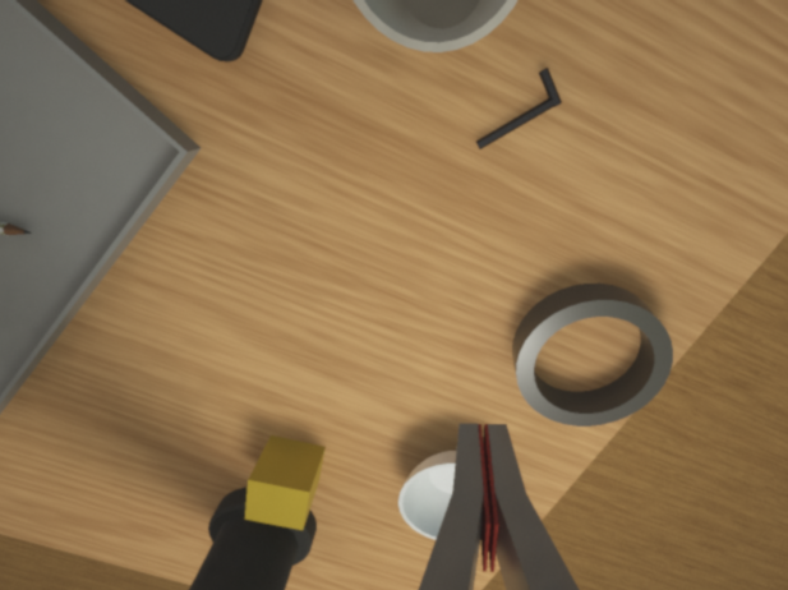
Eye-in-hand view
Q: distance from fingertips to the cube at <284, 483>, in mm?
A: Something like 246 millimetres.
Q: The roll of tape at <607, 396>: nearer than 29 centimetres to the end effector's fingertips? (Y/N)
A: Y
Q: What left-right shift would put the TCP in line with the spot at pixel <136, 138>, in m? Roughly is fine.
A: 0.19 metres to the left, approximately.
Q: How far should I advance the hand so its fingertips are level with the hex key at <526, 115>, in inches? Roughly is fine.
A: About 6 inches, forward only.
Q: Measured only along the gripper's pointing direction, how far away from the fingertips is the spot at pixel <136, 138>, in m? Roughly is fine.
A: Close to 0.17 metres.
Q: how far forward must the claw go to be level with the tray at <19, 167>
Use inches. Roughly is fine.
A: 7 inches from the fingertips.
